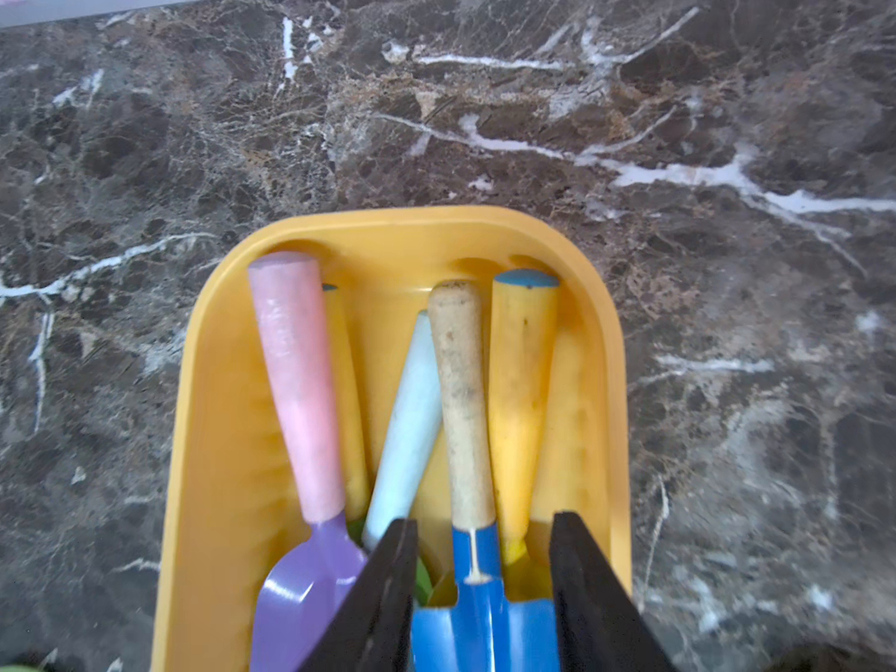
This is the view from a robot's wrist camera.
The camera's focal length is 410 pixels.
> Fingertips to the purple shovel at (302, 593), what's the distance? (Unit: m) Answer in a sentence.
The distance from the fingertips to the purple shovel at (302, 593) is 0.13 metres.
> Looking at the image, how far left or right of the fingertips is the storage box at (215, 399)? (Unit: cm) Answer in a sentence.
The left/right gap between the gripper fingers and the storage box at (215, 399) measures 11 centimetres left.
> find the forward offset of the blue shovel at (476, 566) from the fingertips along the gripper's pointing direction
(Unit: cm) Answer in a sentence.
Moving straight along its axis, the tool tip reaches the level of the blue shovel at (476, 566) after 3 centimetres.
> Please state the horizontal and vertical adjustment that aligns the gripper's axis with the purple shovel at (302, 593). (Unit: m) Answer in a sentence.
To center the purple shovel at (302, 593) on the tool axis, the gripper moves 0.08 metres left and 0.09 metres down.
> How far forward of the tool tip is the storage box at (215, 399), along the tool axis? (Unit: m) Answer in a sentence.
Counting only the direction the gripper points, the storage box at (215, 399) is ahead of the jaw tips by 0.07 metres.
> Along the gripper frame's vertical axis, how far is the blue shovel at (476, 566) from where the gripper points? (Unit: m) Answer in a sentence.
The TCP, moving up or down in gripper coordinates to center on the blue shovel at (476, 566), needs to go 0.06 metres down.
